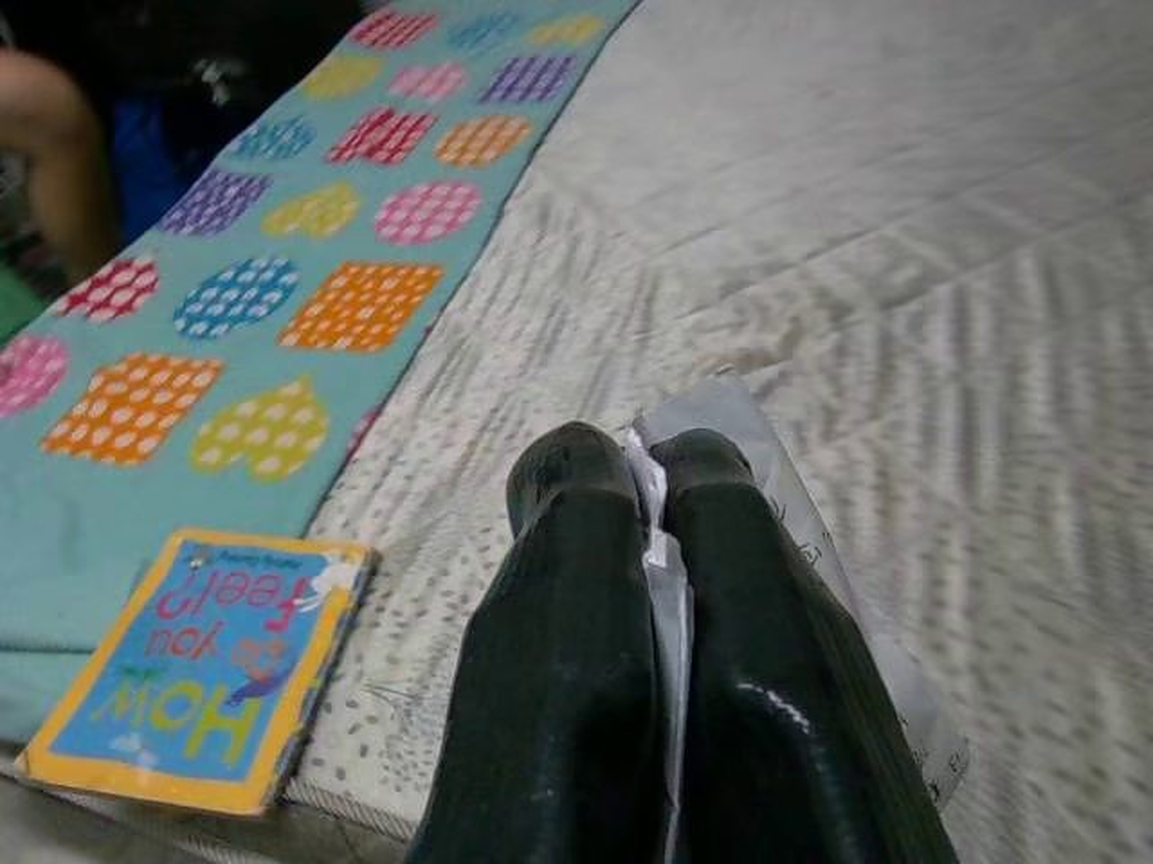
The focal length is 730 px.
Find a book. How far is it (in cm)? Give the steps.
Pixel: (186, 711)
Opposite edges: (140, 797), (249, 537)
Size in pixels = √((249 - 140)² + (797 - 537)²) = 282 px
True size ≈ 18.2 cm
Depth = focal length × true size / size in pixels = 730 × 18.2 / 282 = 47.1 cm
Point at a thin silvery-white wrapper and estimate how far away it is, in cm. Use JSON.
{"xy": [723, 405], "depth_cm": 12.1}
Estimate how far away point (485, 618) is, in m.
0.06
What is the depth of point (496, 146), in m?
0.93
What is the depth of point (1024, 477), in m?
0.49
